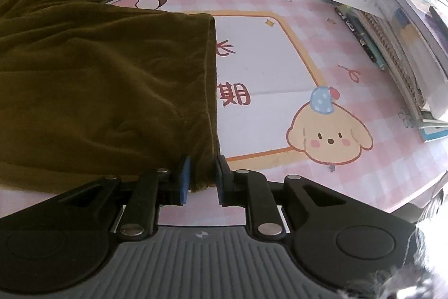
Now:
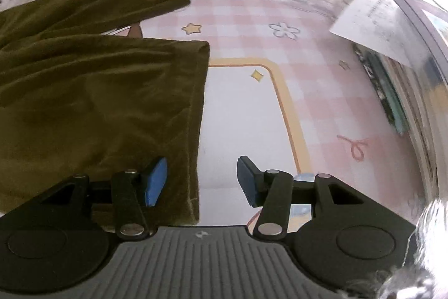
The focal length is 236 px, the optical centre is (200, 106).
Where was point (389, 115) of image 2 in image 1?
[371, 56]
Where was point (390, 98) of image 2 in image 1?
[370, 44]
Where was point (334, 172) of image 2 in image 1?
[341, 86]
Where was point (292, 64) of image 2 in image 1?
[293, 17]
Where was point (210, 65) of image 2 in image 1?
[229, 15]
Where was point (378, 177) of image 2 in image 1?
[373, 94]
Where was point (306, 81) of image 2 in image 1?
[306, 29]
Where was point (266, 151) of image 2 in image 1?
[291, 70]
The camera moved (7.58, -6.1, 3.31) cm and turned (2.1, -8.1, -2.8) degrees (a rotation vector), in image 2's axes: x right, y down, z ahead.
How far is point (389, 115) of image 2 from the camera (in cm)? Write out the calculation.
Match in image 1: (371, 56)
Lens distortion: too large to triangulate
Depth by eye ≈ 20.1 cm
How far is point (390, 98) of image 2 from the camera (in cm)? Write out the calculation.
Match in image 1: (370, 44)
Lens distortion: too large to triangulate
Depth by eye ≈ 21.1 cm
